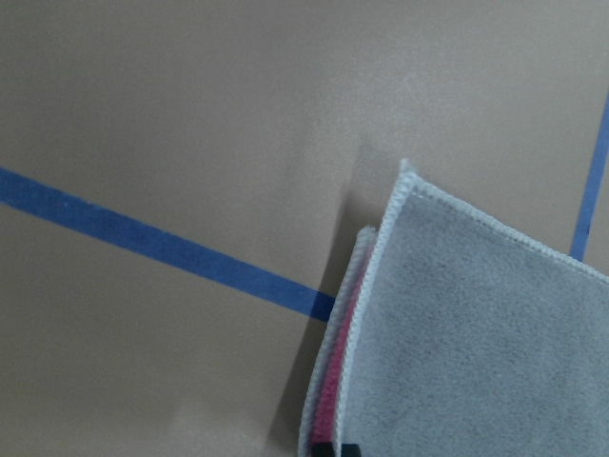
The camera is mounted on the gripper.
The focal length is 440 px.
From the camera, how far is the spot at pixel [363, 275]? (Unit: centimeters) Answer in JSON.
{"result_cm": 17.9}
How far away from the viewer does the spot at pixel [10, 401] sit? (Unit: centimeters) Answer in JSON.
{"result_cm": 13.9}
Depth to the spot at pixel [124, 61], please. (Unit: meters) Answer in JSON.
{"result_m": 0.152}
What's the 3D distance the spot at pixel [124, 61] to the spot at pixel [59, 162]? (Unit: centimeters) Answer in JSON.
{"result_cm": 4.1}
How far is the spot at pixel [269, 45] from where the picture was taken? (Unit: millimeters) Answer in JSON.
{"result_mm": 171}
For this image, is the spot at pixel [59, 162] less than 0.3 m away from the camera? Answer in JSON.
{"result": true}
